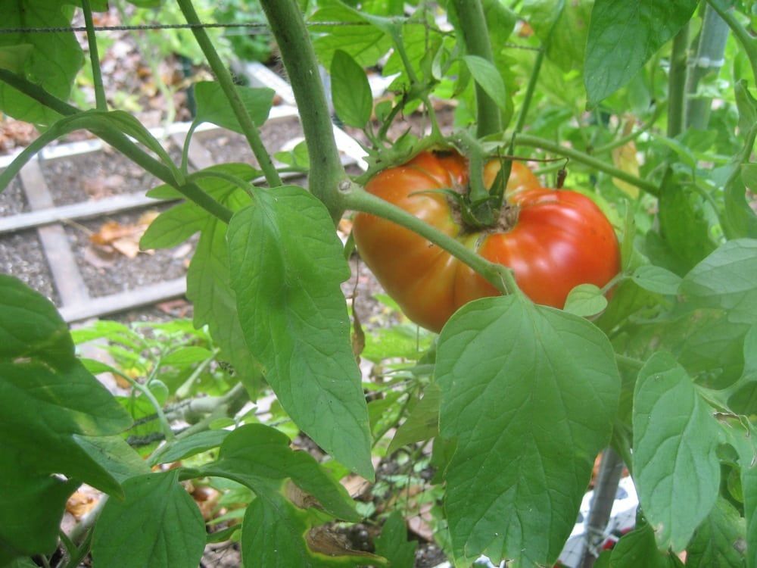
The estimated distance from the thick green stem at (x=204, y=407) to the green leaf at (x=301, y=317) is 21 centimeters.
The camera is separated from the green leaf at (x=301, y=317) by 36 centimeters.
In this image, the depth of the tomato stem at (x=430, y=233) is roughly 40 centimeters.
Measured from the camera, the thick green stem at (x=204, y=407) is 55 centimeters away.
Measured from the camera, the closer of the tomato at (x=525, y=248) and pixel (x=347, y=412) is pixel (x=347, y=412).
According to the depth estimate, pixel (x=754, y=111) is 41 centimeters from the camera.
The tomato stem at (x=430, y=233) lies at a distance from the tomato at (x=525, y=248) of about 6 centimeters.
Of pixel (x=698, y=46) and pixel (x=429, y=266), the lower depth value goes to pixel (x=429, y=266).
